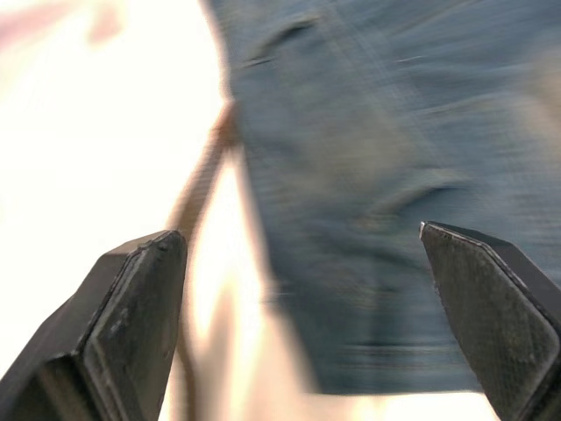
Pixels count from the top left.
Can you tell me whether the surface at column 363, row 326 or the surface at column 322, row 127 is closer to the camera? The surface at column 363, row 326
How far away does the surface at column 354, row 87 sit from the point where this was shot? No need to be exact. Around 23 cm
What distance separates the surface at column 220, row 280 from the camera? No need to be exact. Around 20 cm
